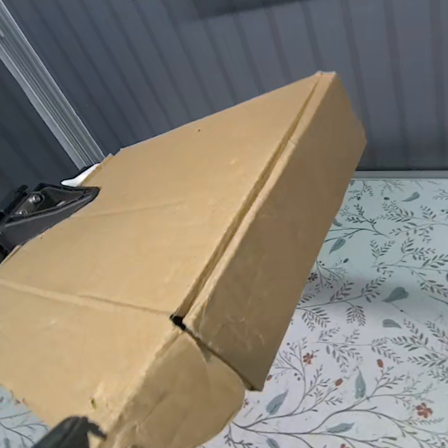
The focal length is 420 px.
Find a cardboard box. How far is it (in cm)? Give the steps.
Pixel: (127, 321)
Edges: (44, 420), (344, 91)
Size in the image = √((344 - 44)² + (420 - 91)²) = 445 px
True size ≈ 20.6 cm
Distance = focal length × true size / size in the image = 420 × 20.6 / 445 = 19.4 cm
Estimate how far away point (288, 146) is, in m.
0.212
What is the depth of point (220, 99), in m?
0.750
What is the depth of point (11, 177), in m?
0.835
